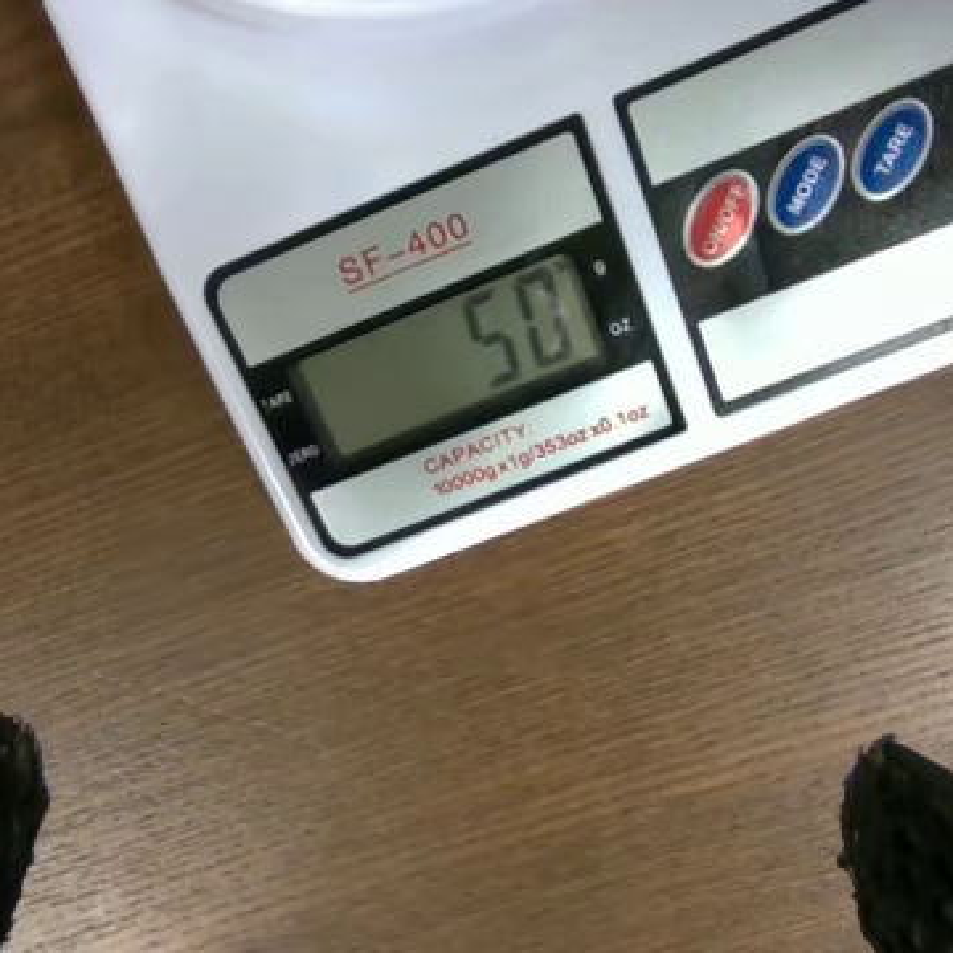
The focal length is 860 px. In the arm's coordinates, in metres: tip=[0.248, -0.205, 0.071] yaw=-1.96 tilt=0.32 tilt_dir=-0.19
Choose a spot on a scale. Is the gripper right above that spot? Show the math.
Scale: pixel (403, 107)
Going straight down, the gripper lands at: (479, 588)
Error right in the picture ≈ -0.013 m
Error up in the picture ≈ 0.087 m
Picture right, in the arm's axes = (cos(yaw), sin(yaw)) = (cos(-1.96), sin(-1.96)) = (-0.379, -0.925)
Picture up, in the arm's axes = (-sin(yaw), cos(yaw)) = (0.925, -0.379)
Move = error right × picture right + error up × picture up = -0.013 × (-0.379, -0.925) + 0.087 × (0.925, -0.379) = (0.085, -0.021) m
Goal = tip + move = (0.248, -0.205) + (0.085, -0.021) = (0.333, -0.226) m
Length of the move = √(0.085² + (-0.021)²) = 0.088 m
Lined up (within 0.02 m)? 0.088 ≥ 0.02, so no
